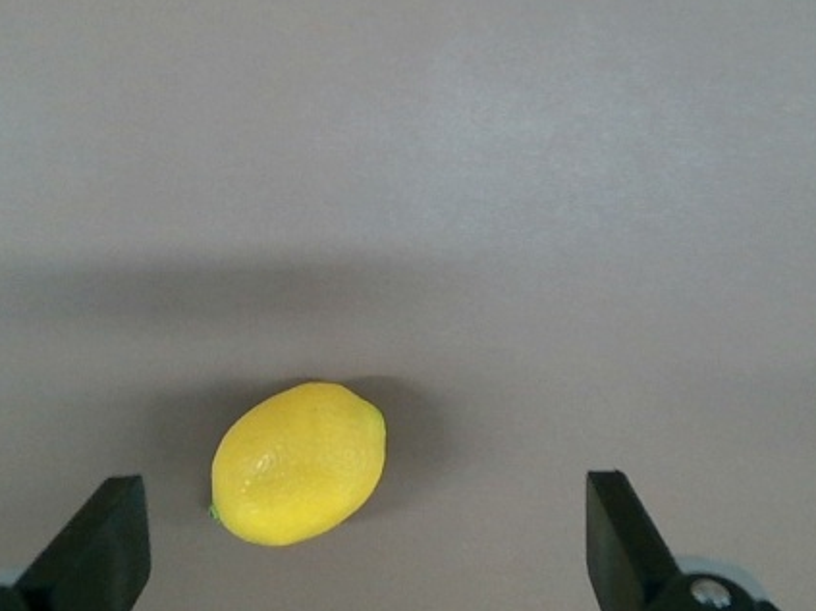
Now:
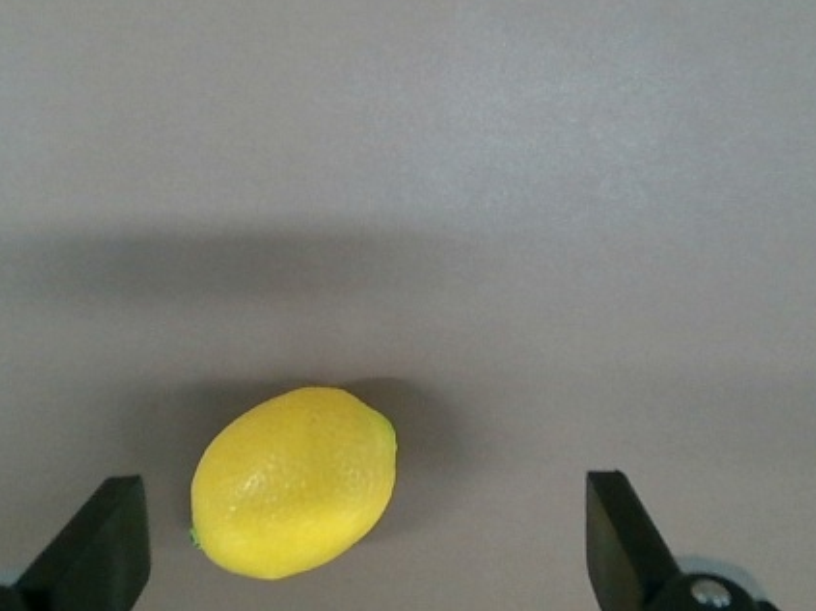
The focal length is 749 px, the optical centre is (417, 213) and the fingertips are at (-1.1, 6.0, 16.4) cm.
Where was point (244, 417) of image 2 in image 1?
[256, 408]
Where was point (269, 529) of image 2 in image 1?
[278, 499]
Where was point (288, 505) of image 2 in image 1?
[294, 479]
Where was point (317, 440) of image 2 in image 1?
[318, 425]
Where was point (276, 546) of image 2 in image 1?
[285, 514]
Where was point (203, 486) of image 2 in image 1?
[222, 465]
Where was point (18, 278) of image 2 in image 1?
[29, 299]
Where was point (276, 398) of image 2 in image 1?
[283, 392]
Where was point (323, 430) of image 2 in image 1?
[323, 418]
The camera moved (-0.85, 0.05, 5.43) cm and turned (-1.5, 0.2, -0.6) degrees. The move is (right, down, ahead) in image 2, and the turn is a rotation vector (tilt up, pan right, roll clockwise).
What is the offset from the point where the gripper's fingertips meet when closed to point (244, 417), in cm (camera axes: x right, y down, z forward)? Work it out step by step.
In image 1: (256, 408)
Lens distortion: small
With the camera's turn undone = (256, 408) rotated by (1.5, -0.2, 0.6) degrees = (252, 386)
Shift in y = 386 - 417 = -31 px
Pixels from centre = 386 - 213 = 173 px
Depth = (focal length × move down - pixels from centre × move ahead) / shift = (749 × 0.05 - 173 × 5.43) / (-31) = (37.45 - 939.39) / (-31) = -901.94 / (-31) = 29.1 cm
Right of the camera = (x - centre x) × depth / focal length = (244 - 417) × 29.1 / 749 = -6.7 cm
Down from the camera = (y - centre y) × depth / focal length = (417 - 213) × 29.1 / 749 = 7.9 cm
Offset = (right, down, depth) - fingertips = (-6.7, 7.9, 29.1) - (-1.1, 6.0, 16.4) = (-5.6, 1.9, 12.7) cm
Between the fingers? no
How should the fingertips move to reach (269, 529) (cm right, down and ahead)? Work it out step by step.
In image 1: (278, 499)
Lens distortion: small
With the camera's turn undone = (278, 499) rotated by (1.5, -0.2, 0.6) degrees = (274, 475)
Shift in y = 475 - 529 = -54 px
Pixels from centre = 475 - 213 = 262 px
Depth = (focal length × move down - pixels from centre × move ahead) / shift = (749 × 0.05 - 262 × 5.43) / (-54) = (37.45 - 1422.66) / (-54) = -1385.21 / (-54) = 25.7 cm
Right of the camera = (x - centre x) × depth / focal length = (269 - 417) × 25.7 / 749 = -5.1 cm
Down from the camera = (y - centre y) × depth / focal length = (529 - 213) × 25.7 / 749 = 10.8 cm
Offset = (right, down, depth) - fingertips = (-5.1, 10.8, 25.7) - (-1.1, 6.0, 16.4) = (-4.0, 4.8, 9.3) cm
Between the fingers? no
